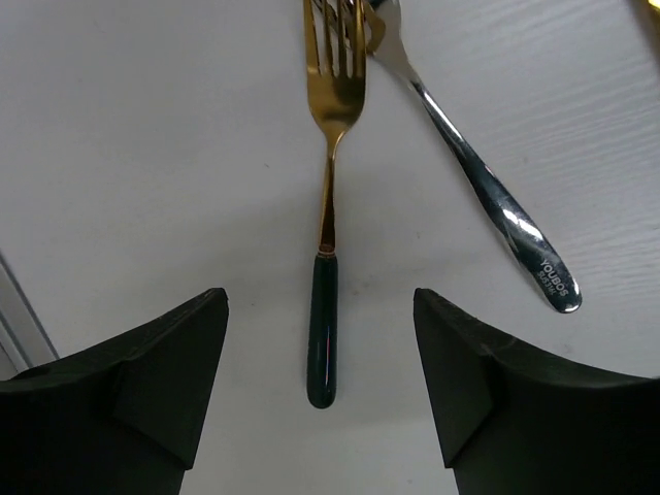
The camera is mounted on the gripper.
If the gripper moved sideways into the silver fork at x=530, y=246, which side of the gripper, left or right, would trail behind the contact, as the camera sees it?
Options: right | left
left
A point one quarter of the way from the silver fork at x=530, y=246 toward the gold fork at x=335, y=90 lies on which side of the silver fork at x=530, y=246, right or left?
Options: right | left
left
